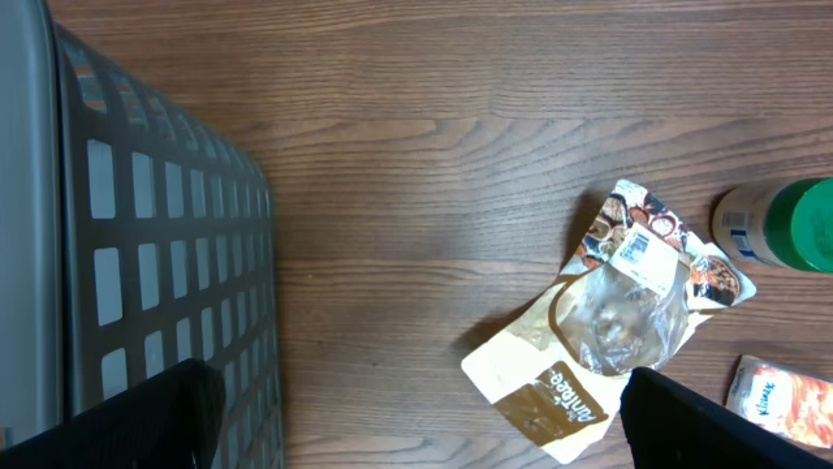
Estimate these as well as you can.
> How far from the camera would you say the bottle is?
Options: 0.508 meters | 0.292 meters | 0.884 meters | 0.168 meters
0.292 meters
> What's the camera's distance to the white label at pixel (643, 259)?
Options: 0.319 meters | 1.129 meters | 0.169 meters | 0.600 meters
0.319 meters
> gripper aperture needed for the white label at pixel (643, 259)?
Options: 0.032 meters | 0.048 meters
0.048 meters
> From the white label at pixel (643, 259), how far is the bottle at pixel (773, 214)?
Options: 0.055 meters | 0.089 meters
0.089 meters
